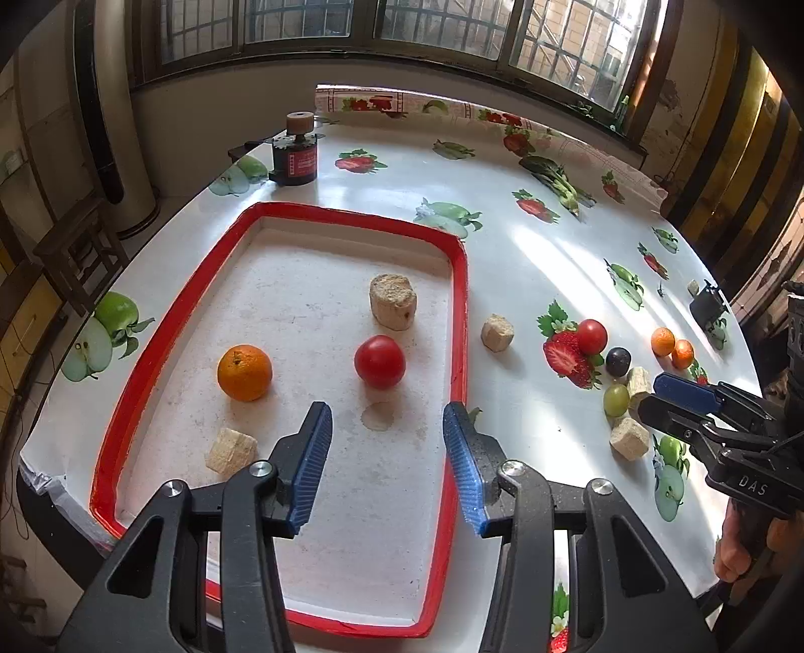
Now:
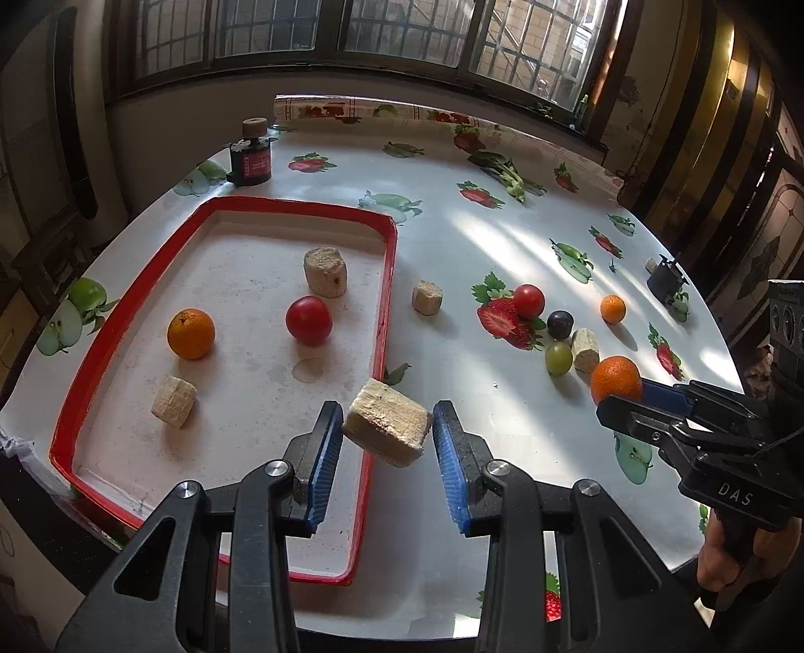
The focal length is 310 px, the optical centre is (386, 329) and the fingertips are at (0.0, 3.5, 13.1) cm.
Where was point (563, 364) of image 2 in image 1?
[621, 406]
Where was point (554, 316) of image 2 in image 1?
[613, 353]
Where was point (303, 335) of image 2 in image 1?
[374, 379]
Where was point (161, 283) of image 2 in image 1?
[202, 302]
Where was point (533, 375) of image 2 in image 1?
[592, 416]
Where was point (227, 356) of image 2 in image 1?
[287, 398]
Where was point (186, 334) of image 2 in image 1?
[241, 378]
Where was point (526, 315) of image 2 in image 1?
[588, 352]
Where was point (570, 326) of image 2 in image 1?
[627, 364]
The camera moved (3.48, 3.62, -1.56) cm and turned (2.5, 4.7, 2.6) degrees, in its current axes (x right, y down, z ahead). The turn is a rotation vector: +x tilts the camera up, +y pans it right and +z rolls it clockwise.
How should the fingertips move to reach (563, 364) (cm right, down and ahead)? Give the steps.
In image 1: (621, 406)
Lens distortion: too large to triangulate
Depth ≈ 22.4 cm
Right of the camera ≈ 14.6 cm
Down from the camera ≈ 2.8 cm
Offset = (right, down, depth) - fingertips = (14.6, 2.8, 22.4) - (0.0, 3.5, 13.1) = (14.6, -0.7, 9.3) cm
Between the fingers? no
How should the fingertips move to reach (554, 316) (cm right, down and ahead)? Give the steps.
In image 1: (613, 353)
Lens distortion: too large to triangulate
Depth ≈ 26.1 cm
Right of the camera ≈ 15.8 cm
Down from the camera ≈ -1.2 cm
Offset = (right, down, depth) - fingertips = (15.8, -1.2, 26.1) - (0.0, 3.5, 13.1) = (15.8, -4.7, 13.0) cm
Between the fingers? no
